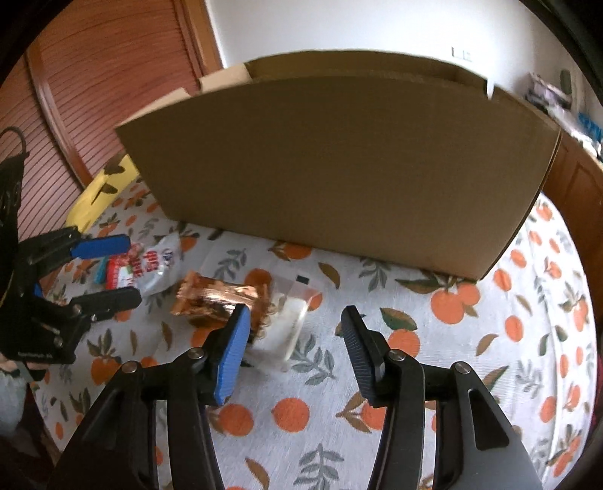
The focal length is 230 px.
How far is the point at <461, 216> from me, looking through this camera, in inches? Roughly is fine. 4in
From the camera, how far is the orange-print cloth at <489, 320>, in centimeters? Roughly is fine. 11cm
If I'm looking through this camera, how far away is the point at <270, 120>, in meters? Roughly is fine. 0.10m
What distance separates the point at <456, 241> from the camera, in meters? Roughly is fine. 0.11m
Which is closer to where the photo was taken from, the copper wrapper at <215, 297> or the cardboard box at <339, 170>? the cardboard box
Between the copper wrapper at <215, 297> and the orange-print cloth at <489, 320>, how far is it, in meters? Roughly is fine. 0.18m
